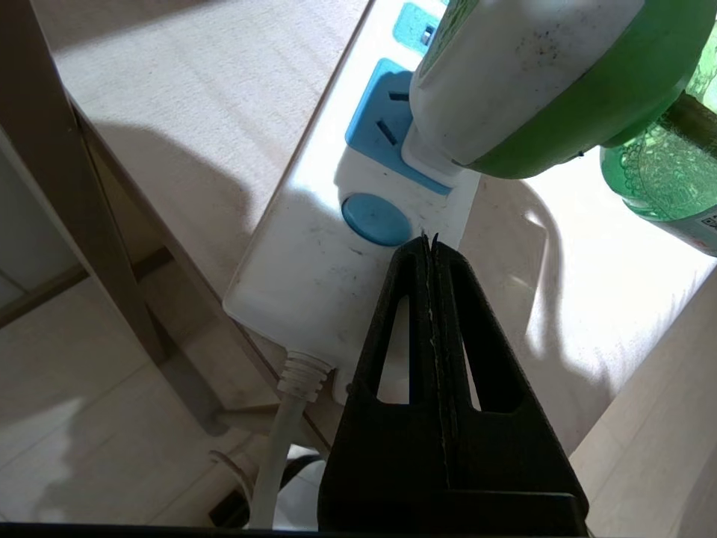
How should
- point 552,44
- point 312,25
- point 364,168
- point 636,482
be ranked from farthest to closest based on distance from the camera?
point 636,482, point 312,25, point 364,168, point 552,44

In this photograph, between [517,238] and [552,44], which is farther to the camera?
[517,238]

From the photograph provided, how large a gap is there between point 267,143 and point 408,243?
0.070 m

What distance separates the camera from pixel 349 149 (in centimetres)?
14.2

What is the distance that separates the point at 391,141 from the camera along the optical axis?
14.7 centimetres

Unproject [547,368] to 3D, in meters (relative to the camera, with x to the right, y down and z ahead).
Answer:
(0.078, 0.041, 0.195)

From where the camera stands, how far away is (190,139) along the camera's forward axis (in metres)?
0.160

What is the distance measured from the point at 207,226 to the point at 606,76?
0.385 feet

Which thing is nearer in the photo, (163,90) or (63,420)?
(163,90)

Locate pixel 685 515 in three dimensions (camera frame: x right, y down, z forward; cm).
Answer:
(78.1, 59.0, 109.8)

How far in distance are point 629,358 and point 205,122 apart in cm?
19.9

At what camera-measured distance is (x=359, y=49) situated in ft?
0.503

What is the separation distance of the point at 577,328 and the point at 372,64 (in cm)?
13.8

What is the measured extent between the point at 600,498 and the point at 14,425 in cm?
112.1

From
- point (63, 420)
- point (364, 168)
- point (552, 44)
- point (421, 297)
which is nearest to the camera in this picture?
point (552, 44)

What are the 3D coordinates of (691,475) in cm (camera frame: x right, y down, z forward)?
(81.8, 50.8, 113.1)

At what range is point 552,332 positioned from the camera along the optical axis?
0.656 ft

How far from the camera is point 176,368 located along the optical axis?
0.835 meters

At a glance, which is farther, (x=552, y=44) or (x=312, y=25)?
(x=312, y=25)

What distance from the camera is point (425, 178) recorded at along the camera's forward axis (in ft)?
0.481

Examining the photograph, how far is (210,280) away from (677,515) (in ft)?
4.471

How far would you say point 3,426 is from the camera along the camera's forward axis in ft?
2.419

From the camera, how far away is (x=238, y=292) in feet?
0.422
